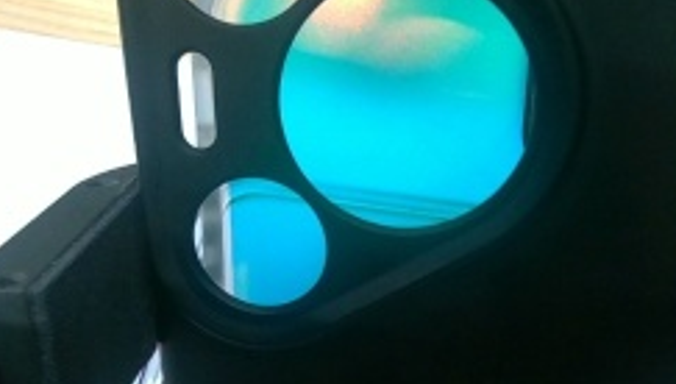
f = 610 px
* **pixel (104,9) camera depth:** 27.8 centimeters
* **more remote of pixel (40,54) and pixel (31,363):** pixel (40,54)
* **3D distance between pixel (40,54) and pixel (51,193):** 6.5 centimeters
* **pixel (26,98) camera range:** 22.5 centimeters
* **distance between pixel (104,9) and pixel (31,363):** 24.4 centimeters
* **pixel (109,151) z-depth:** 21.0 centimeters
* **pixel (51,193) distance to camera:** 20.3 centimeters
